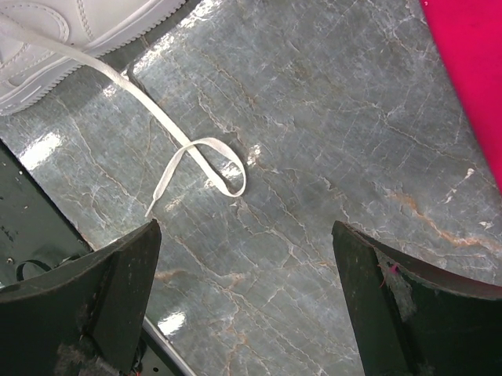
With pixel x increasing to the right, is the red cloth at pixel x=466, y=27's x-coordinate minus the image centre's x negative or positive?
positive
For the shoe at pixel x=45, y=41 to be deleted by the crop, which half of the frame should be trimmed off, left or right?
left
Of the two upright gridlines in a rule-of-thirds overlay, which one, left or right, is more distant from the red cloth at pixel x=466, y=27?
left
